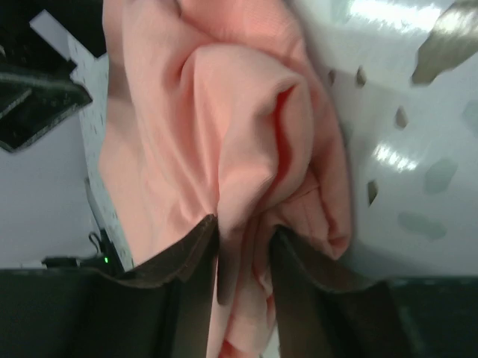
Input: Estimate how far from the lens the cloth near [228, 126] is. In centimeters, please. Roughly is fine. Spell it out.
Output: twelve centimetres
